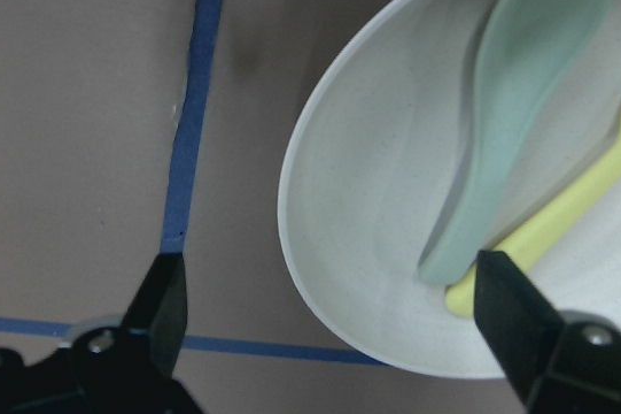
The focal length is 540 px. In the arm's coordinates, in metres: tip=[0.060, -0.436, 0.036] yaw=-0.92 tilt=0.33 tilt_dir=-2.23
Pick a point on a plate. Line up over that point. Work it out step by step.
Plate: pixel (378, 145)
Going straight down, the gripper lands at: (312, 170)
Error right in the image ~ 0.027 m
Error up in the image ~ 0.004 m
Image right, in the arm's axes = (cos(yaw), sin(yaw)) = (cos(-0.92), sin(-0.92)) = (0.606, -0.796)
Image up, in the arm's axes = (-sin(yaw), cos(yaw)) = (0.796, 0.606)
Move = error right * image right + error up * image up = 0.027 * (0.606, -0.796) + 0.004 * (0.796, 0.606) = (0.020, -0.019) m
New position = tip + move = (0.060, -0.436) + (0.020, -0.019) = (0.080, -0.455) m
Length of the move = sqrt(0.020**2 + (-0.019)**2) = 0.028 m
Lined up before the move (within 0.02 m)? 0.028 >= 0.02, so no
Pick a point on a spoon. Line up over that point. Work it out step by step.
Spoon: pixel (551, 8)
Going straight down, the gripper lands at: (312, 170)
Error right in the image ~ 0.081 m
Error up in the image ~ 0.059 m
Image right, in the arm's axes = (cos(yaw), sin(yaw)) = (cos(-0.92), sin(-0.92)) = (0.606, -0.796)
Image up, in the arm's axes = (-sin(yaw), cos(yaw)) = (0.796, 0.606)
Move = error right * image right + error up * image up = 0.081 * (0.606, -0.796) + 0.059 * (0.796, 0.606) = (0.096, -0.029) m
New position = tip + move = (0.060, -0.436) + (0.096, -0.029) = (0.156, -0.465) m
Length of the move = sqrt(0.096**2 + (-0.029)**2) = 0.100 m
Lined up before the move (within 0.02 m)? 0.100 >= 0.02, so no
